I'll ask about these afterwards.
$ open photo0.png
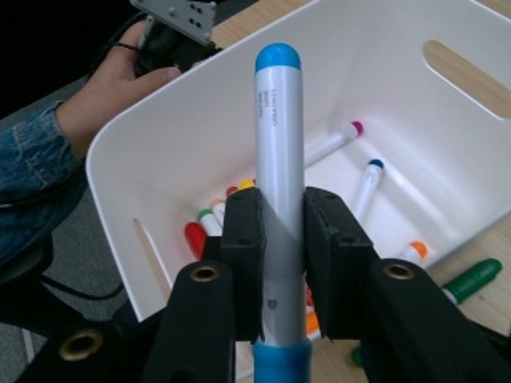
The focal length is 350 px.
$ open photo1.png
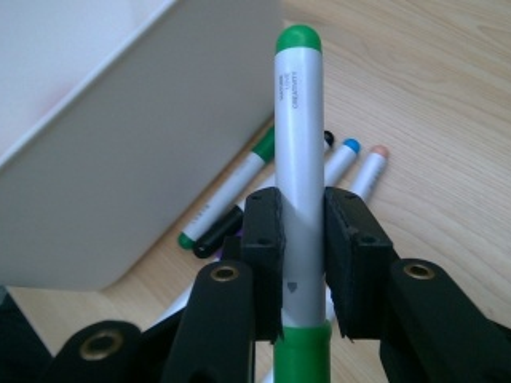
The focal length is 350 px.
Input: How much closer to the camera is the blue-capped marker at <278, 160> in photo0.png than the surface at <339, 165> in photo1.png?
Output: 159 millimeters
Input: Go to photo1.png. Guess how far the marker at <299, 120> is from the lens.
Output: 94 millimeters
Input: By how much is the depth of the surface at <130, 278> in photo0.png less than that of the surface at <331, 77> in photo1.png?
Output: 115 millimeters
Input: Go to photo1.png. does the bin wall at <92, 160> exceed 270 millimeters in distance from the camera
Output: No
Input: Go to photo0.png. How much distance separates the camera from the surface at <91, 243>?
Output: 1054 millimeters
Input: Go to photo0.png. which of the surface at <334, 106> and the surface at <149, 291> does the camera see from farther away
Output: The surface at <334, 106>
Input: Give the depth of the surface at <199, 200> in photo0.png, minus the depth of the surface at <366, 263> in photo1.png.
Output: 259 millimeters
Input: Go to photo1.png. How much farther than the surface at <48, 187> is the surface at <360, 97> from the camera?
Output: 116 millimeters
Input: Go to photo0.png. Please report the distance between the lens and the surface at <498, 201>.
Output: 268 millimeters
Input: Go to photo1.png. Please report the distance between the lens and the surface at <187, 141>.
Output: 217 millimeters
